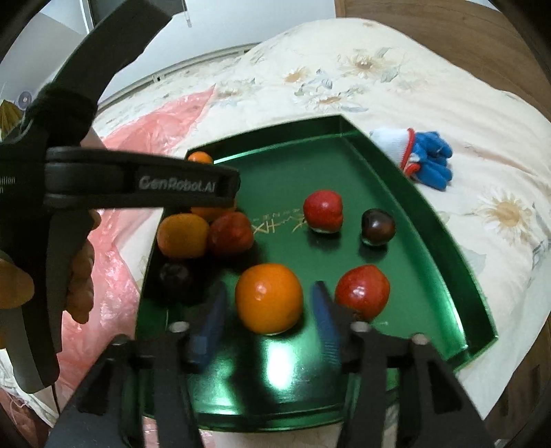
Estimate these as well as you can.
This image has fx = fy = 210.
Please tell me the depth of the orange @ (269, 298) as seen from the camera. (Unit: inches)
3.9 in
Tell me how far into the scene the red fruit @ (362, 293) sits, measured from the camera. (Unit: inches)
4.0 in
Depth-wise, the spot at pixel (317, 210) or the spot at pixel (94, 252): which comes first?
the spot at pixel (317, 210)
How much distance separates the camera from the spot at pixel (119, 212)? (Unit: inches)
8.7 in
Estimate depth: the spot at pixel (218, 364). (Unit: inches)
4.6 in
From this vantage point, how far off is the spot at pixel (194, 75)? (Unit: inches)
34.4 in
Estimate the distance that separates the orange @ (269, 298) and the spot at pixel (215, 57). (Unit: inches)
83.5 in
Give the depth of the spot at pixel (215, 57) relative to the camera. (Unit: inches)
55.0 in
